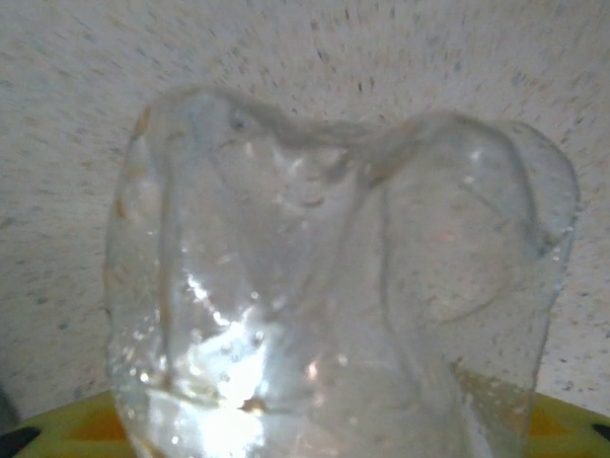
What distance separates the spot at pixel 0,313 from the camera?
Close to 8.0 in.
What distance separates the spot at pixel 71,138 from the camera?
Close to 8.0 in.
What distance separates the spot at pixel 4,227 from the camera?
Close to 8.0 in.
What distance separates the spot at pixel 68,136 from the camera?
Close to 8.0 in.
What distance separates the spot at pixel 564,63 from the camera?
Close to 8.1 in.
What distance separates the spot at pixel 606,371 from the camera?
Close to 8.2 in.
